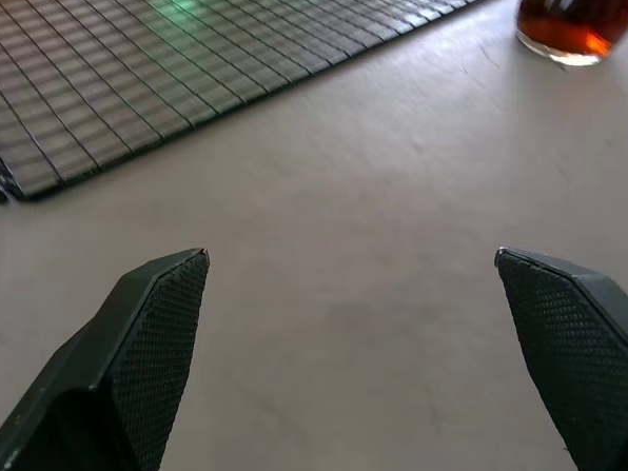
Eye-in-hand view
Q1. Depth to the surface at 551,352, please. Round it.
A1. About 8 cm.

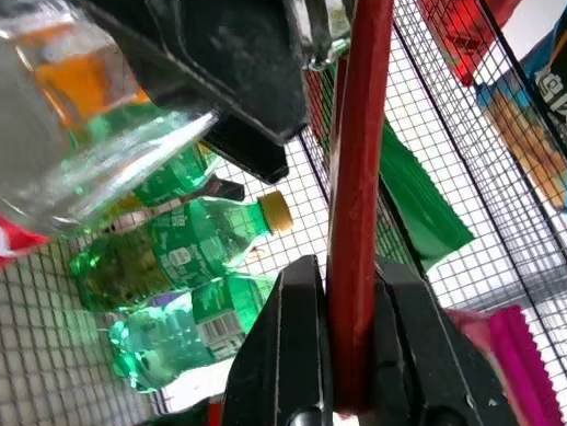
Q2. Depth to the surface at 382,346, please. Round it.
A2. About 7 cm.

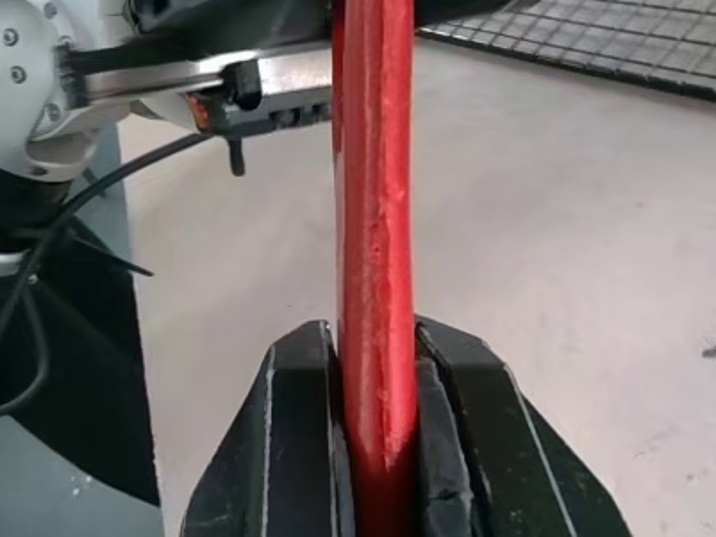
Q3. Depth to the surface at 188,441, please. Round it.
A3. About 26 cm.

